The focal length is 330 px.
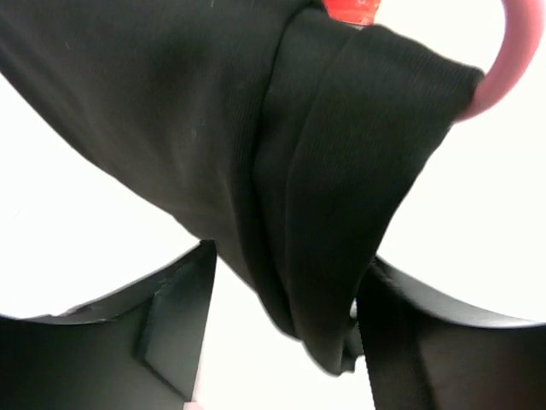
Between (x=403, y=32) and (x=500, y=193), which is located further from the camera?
(x=403, y=32)

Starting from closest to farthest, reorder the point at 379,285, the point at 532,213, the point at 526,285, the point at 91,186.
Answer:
1. the point at 379,285
2. the point at 526,285
3. the point at 532,213
4. the point at 91,186

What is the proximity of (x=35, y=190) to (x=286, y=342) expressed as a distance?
0.501 m

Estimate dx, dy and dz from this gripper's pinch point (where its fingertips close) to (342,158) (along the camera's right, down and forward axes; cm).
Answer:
(1.7, -3.2, -6.0)

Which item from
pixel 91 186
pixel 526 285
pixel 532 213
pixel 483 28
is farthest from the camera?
pixel 91 186

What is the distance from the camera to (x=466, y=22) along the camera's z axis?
0.478 metres

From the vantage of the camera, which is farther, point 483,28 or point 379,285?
point 483,28

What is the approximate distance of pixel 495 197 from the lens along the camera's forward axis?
1.226 feet

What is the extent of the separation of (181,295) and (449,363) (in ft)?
0.249

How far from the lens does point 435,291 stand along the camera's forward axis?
9.1 cm

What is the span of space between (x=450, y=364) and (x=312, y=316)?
2.63 inches

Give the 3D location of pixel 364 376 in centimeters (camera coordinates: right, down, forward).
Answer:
(8.9, 17.4, 33.8)

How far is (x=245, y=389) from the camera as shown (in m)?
0.363

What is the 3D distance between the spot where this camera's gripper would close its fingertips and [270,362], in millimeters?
267

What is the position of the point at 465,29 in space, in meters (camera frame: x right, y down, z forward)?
(0.270, -0.253, 0.473)

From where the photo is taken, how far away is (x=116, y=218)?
50.4cm

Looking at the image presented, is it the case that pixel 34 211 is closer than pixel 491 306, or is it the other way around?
pixel 491 306

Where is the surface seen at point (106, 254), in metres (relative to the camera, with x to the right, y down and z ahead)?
(-0.249, 0.072, 0.482)

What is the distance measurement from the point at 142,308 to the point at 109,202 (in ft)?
1.637

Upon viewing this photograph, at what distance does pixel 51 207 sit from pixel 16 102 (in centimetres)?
16.7

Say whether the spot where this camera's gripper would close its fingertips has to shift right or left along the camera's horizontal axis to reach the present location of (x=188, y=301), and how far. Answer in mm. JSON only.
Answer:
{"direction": "left", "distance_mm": 31}

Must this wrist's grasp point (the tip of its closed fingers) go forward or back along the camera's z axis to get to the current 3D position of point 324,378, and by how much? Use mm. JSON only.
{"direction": "forward", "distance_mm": 197}

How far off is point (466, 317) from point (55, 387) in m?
0.076

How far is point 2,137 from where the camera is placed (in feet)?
1.619

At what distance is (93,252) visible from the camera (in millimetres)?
490

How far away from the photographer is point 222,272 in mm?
424

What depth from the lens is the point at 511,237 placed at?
13.92 inches
